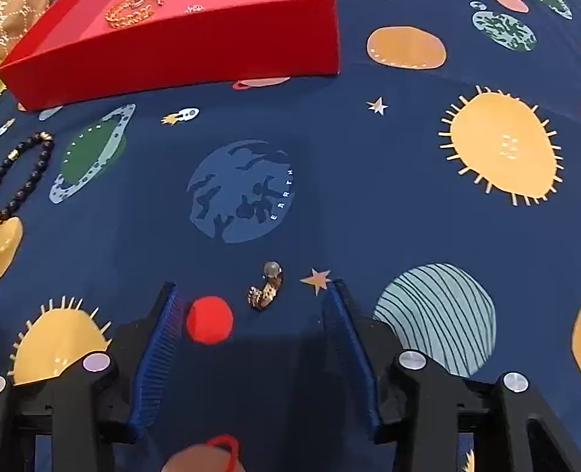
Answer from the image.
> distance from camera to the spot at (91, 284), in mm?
About 152 mm from the camera.
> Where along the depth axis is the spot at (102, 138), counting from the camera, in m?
0.192 m or so.
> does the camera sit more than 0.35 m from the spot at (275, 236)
nope
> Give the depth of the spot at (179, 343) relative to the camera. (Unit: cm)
I'd estimate 13.6 cm.
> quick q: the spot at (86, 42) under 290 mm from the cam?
yep
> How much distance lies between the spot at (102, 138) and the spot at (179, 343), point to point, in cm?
roughly 13.4 cm
